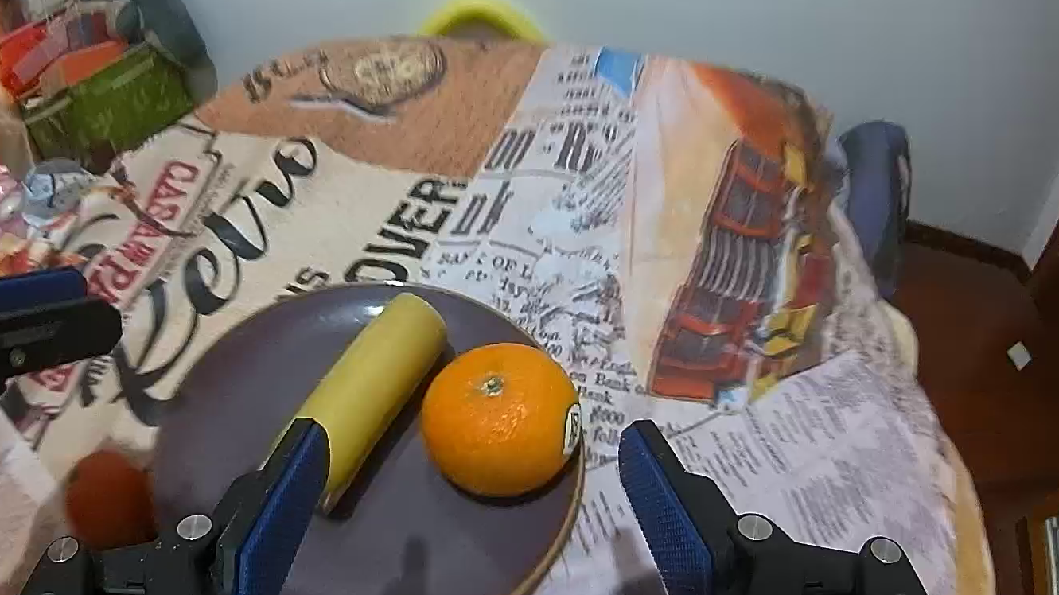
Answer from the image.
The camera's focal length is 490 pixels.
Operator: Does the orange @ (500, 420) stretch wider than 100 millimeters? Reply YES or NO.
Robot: NO
